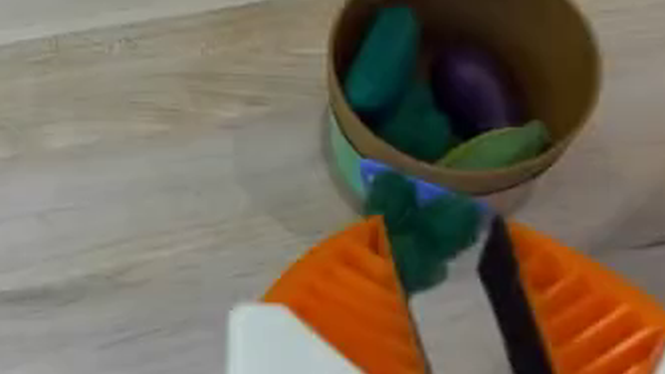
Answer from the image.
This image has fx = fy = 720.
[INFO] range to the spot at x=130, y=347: 42.1 centimetres
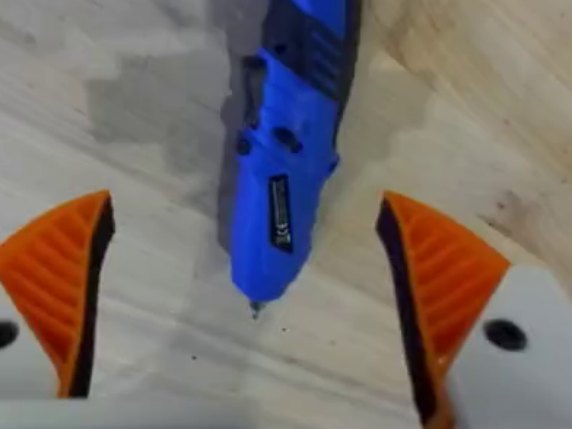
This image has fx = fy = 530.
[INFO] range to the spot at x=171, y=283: 35.6 centimetres
